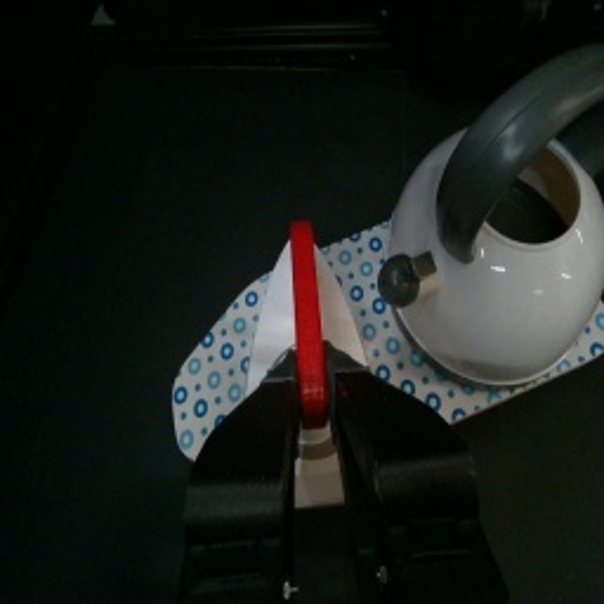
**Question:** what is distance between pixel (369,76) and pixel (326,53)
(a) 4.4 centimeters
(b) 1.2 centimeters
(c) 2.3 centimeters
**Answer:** a

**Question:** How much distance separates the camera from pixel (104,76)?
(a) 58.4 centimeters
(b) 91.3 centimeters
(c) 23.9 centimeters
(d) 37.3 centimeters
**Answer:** d

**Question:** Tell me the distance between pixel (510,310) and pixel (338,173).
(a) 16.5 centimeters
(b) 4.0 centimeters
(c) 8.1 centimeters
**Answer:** a

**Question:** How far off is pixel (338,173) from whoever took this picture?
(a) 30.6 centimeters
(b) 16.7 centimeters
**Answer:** a

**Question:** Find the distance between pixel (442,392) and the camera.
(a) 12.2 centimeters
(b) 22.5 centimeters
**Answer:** b

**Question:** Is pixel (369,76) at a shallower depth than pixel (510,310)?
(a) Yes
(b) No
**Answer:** b

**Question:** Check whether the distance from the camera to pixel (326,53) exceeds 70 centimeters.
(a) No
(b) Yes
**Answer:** a

